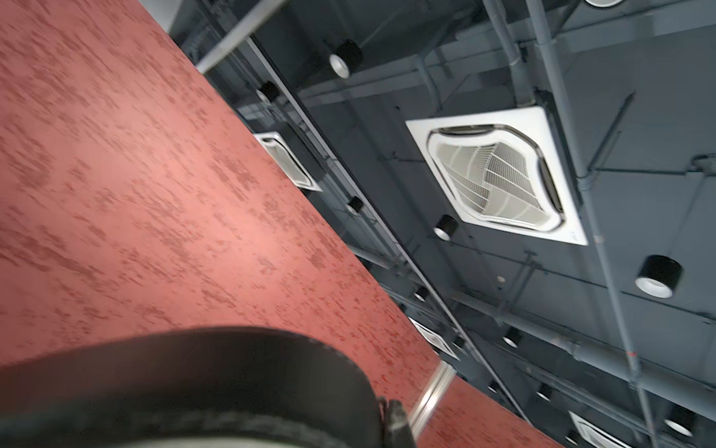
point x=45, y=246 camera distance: 46.1 cm
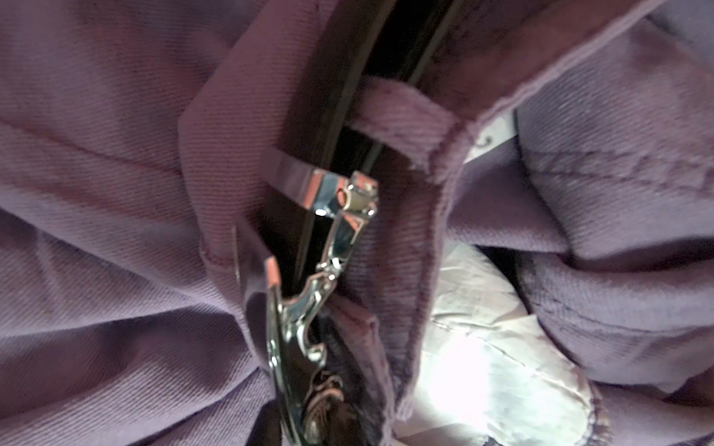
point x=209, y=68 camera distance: 10.8 cm
